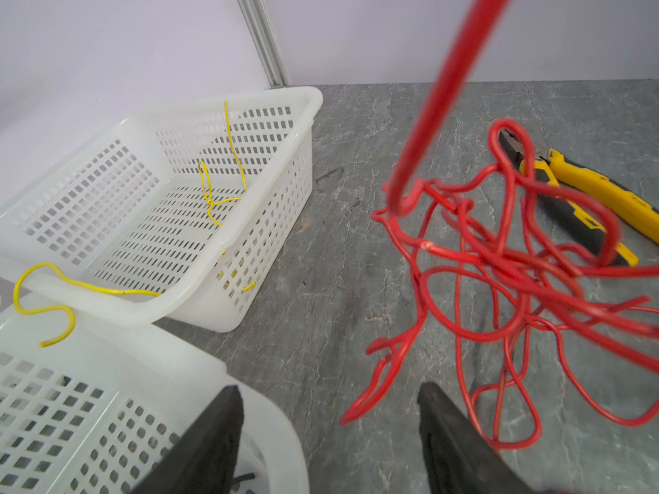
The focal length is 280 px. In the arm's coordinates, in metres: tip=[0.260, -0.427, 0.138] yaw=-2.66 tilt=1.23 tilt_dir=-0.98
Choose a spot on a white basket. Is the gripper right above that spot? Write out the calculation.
White basket: pixel (112, 217)
Where the gripper would land: (375, 458)
Gap right in the picture ≈ -0.339 m
Gap up in the picture ≈ 0.275 m
Picture right, in the arm's axes = (cos(yaw), sin(yaw)) = (cos(-2.66), sin(-2.66)) = (-0.886, -0.463)
Picture up, in the arm's axes = (-sin(yaw), cos(yaw)) = (0.463, -0.886)
Move = gap right × picture right + gap up × picture up = -0.339 × (-0.886, -0.463) + 0.275 × (0.463, -0.886) = (0.428, -0.087) m
New position = tip + move = (0.260, -0.427) + (0.428, -0.087) = (0.688, -0.514) m
Distance to move = √(0.428² + (-0.087)²) = 0.437 m
Lined up (within 0.02 m)? 0.437 ≥ 0.02, so no
